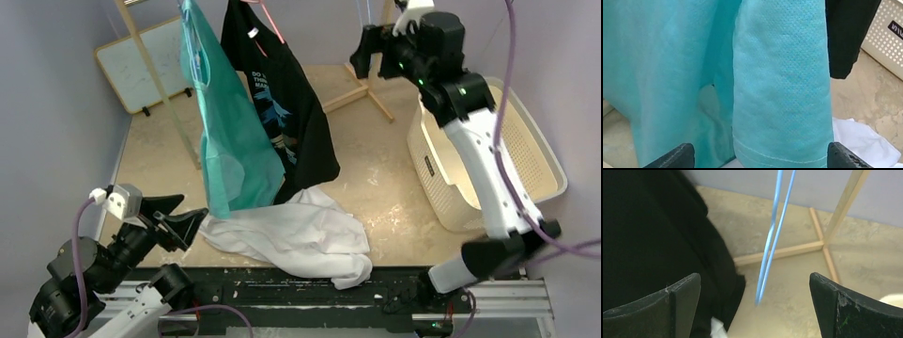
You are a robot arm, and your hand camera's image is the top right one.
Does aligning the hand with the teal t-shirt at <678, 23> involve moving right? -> no
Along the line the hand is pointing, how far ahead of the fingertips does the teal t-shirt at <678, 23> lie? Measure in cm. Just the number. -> 7.9
